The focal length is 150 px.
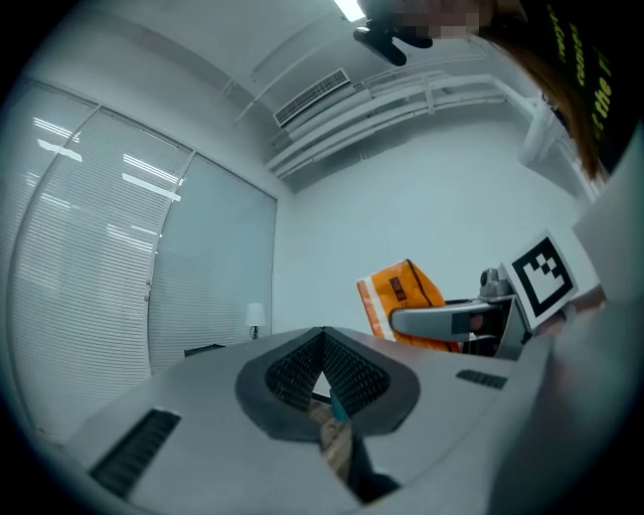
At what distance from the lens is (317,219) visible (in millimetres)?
1897

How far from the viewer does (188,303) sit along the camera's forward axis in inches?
35.32

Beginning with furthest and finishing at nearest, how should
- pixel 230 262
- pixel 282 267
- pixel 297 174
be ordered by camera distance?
1. pixel 297 174
2. pixel 282 267
3. pixel 230 262

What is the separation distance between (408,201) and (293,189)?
1.70m

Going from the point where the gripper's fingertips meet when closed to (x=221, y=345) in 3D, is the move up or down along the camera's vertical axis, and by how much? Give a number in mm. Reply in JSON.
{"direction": "down", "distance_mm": 676}

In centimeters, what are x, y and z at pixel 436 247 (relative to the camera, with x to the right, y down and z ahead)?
(98.8, -6.4, 113.7)

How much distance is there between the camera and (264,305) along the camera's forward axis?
1493 millimetres

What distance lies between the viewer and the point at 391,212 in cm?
142.3

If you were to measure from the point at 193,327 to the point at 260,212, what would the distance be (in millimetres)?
1341

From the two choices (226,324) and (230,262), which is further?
(230,262)

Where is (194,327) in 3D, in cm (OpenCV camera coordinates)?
(-96.9, 54.9, 88.8)

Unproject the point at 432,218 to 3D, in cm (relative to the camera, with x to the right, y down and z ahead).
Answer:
(101.4, -33.9, 120.3)

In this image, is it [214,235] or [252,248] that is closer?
[214,235]

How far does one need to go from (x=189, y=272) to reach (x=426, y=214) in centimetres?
208.6

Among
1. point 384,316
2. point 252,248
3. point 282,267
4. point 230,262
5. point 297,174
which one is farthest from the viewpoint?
point 297,174

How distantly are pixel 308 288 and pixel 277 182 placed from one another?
153.3cm

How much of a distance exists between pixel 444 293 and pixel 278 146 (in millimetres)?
2780

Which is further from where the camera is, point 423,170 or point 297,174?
point 297,174

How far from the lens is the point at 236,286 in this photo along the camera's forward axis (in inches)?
50.56

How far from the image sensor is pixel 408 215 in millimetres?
1329

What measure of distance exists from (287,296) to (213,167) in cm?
164.7

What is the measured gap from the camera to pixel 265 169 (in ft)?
6.02

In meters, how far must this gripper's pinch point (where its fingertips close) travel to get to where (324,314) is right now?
1.52

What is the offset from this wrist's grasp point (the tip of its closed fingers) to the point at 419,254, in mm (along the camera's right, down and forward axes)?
(842, -57, 1092)

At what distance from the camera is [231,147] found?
1402 millimetres

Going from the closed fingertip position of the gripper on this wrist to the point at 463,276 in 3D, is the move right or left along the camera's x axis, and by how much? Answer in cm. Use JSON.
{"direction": "right", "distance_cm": 114.2}

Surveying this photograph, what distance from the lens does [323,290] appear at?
1600 millimetres
